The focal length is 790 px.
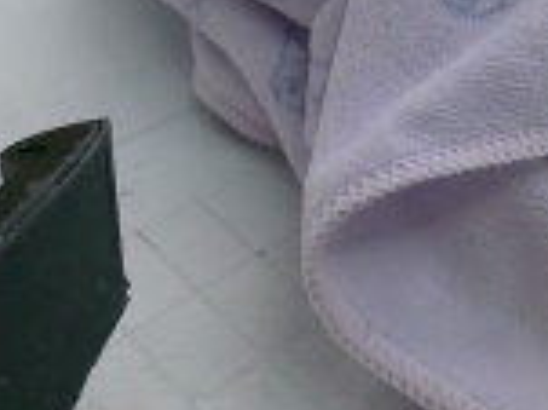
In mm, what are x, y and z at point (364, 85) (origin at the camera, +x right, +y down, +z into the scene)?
(19, -25, 162)

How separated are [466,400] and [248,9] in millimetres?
129

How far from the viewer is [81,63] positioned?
0.831 ft

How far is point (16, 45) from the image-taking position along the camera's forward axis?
0.256 meters

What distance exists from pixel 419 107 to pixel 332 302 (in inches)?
1.62

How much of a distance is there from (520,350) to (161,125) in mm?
123

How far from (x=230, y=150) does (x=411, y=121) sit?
0.088m

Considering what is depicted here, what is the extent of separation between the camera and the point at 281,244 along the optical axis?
8.06 inches

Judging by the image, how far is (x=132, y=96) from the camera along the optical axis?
244mm

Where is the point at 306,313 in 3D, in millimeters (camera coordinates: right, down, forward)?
(8, 25, 189)

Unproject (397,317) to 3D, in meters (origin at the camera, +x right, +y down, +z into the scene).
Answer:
(0.025, 0.022, 0.158)

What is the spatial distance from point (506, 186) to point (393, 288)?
0.031 meters

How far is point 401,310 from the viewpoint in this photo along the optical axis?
0.520 feet

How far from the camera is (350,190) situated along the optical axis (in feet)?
0.471

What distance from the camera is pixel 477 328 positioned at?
0.163 metres

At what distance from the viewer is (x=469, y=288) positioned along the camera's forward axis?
16.4 cm

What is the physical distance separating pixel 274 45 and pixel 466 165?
8.8 cm

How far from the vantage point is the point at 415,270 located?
0.161 m
